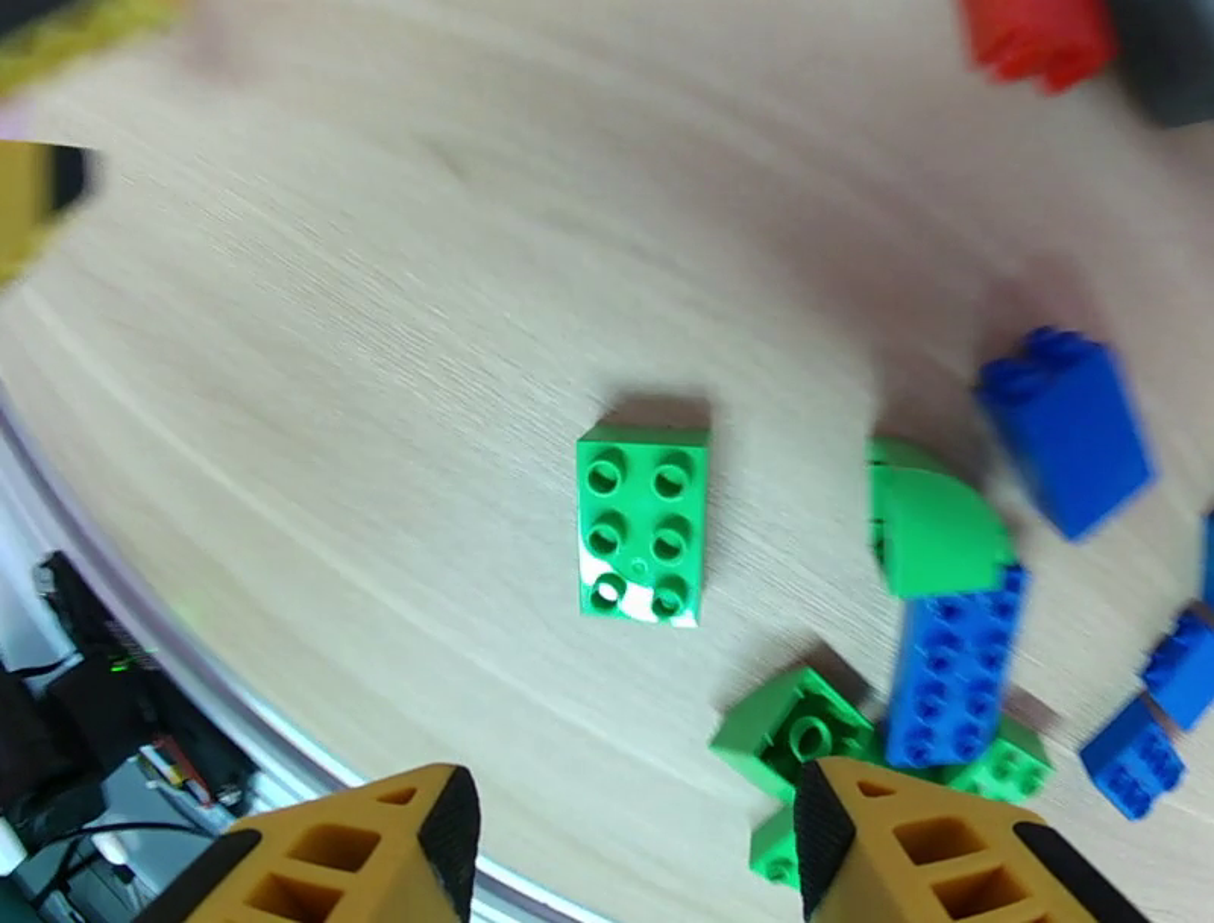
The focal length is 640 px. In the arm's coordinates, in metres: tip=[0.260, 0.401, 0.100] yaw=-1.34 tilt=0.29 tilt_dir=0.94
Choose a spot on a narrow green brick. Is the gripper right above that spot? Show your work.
Narrow green brick: at (773, 844)
Going straight down, the gripper lands at: (691, 599)
Error right in the picture ≈ 0.032 m
Error up in the picture ≈ -0.097 m
Picture right, in the arm's axes = (cos(yaw), sin(yaw)) = (cos(-1.34), sin(-1.34)) = (0.229, -0.973)
Picture up, in the arm's axes = (-sin(yaw), cos(yaw)) = (0.973, 0.229)
Move = error right * picture right + error up * picture up = 0.032 * (0.229, -0.973) + (-0.097) * (0.973, 0.229) = (-0.087, -0.053) m
Target = tip + move = (0.260, 0.401) + (-0.087, -0.053) = (0.173, 0.348) m
Distance to move = sqrt((-0.087)^2 + (-0.053)^2) = 0.102 m
Lined up (within 0.02 m)? 0.102 >= 0.02, so no
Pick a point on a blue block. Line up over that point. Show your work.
Blue block: at (1055, 401)
Going straight down, the gripper lands at: (691, 599)
Error right in the picture ≈ 0.083 m
Error up in the picture ≈ 0.056 m
Picture right, in the arm's axes = (cos(yaw), sin(yaw)) = (cos(-1.34), sin(-1.34)) = (0.229, -0.973)
Picture up, in the arm's axes = (-sin(yaw), cos(yaw)) = (0.973, 0.229)
Move = error right * picture right + error up * picture up = 0.083 * (0.229, -0.973) + 0.056 * (0.973, 0.229) = (0.073, -0.068) m
Target = tip + move = (0.260, 0.401) + (0.073, -0.068) = (0.333, 0.333) m
Distance to move = sqrt(0.073^2 + (-0.068)^2) = 0.100 m
Already lined up (within 0.02 m)? 0.100 >= 0.02, so no
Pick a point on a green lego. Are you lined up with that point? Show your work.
Green lego: at (642, 478)
Going straight down, the gripper lands at: (691, 599)
Error right in the picture ≈ -0.012 m
Error up in the picture ≈ 0.031 m
Picture right, in the arm's axes = (cos(yaw), sin(yaw)) = (cos(-1.34), sin(-1.34)) = (0.229, -0.973)
Picture up, in the arm's axes = (-sin(yaw), cos(yaw)) = (0.973, 0.229)
Move = error right * picture right + error up * picture up = -0.012 * (0.229, -0.973) + 0.031 * (0.973, 0.229) = (0.027, 0.019) m
Target = tip + move = (0.260, 0.401) + (0.027, 0.019) = (0.287, 0.420) m
Distance to move = sqrt(0.027^2 + 0.019^2) = 0.033 m
Lined up (within 0.02 m)? 0.033 >= 0.02, so no
